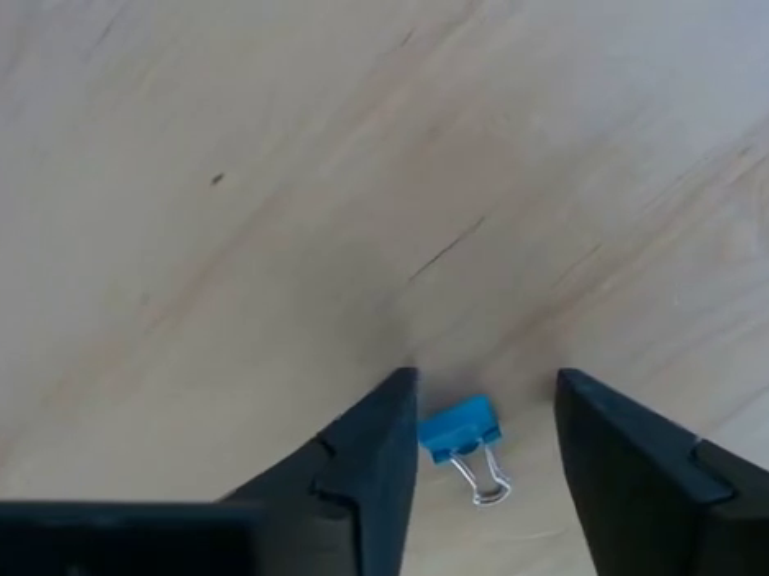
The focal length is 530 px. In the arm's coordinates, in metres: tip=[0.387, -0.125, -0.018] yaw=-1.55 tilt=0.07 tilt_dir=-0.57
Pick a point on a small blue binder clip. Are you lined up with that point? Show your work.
Small blue binder clip: pixel (459, 430)
Where the gripper would land: (473, 394)
Offset right in the picture ≈ -0.004 m
Offset up in the picture ≈ 0.000 m
Picture right, in the arm's axes = (cos(yaw), sin(yaw)) = (cos(-1.55), sin(-1.55)) = (0.021, -1.000)
Picture up, in the arm's axes = (-sin(yaw), cos(yaw)) = (1.000, 0.021)
Move = offset right × picture right + offset up × picture up = -0.004 × (0.021, -1.000) + 0.000 × (1.000, 0.021) = (0.000, 0.004) m
New position = tip + move = (0.387, -0.125) + (0.000, 0.004) = (0.387, -0.121) m
Distance to move = √(0.000² + 0.004²) = 0.004 m
Lined up (within 0.02 m)? 0.004 < 0.02, so yes
